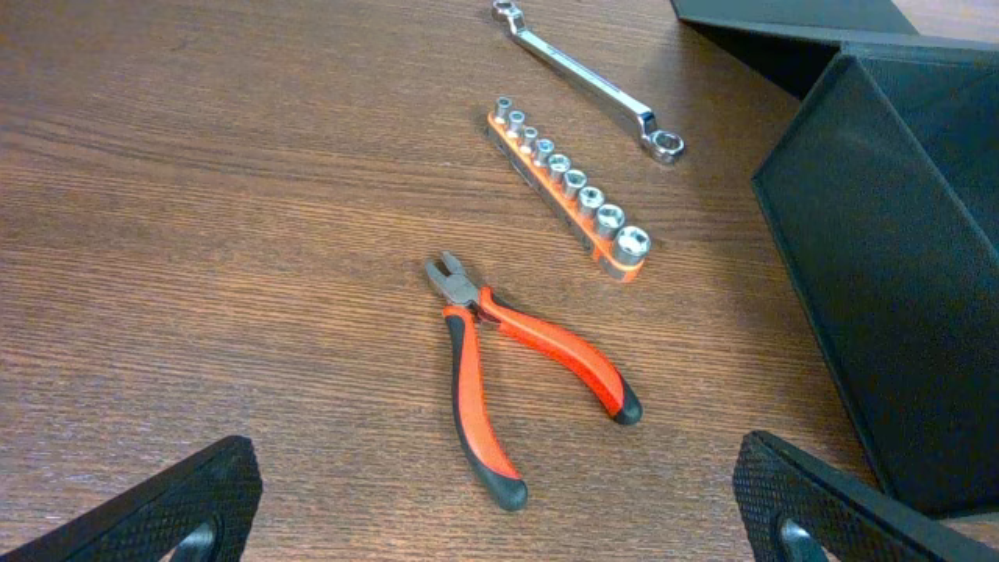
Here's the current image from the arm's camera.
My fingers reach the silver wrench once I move 3.6 in right, 0.7 in up and 8.9 in forward.
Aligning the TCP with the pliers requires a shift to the left.
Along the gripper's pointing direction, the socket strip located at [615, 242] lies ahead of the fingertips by 5.7 in.
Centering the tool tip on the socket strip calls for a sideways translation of 2.1 in right.
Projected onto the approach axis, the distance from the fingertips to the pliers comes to 4.7 in.
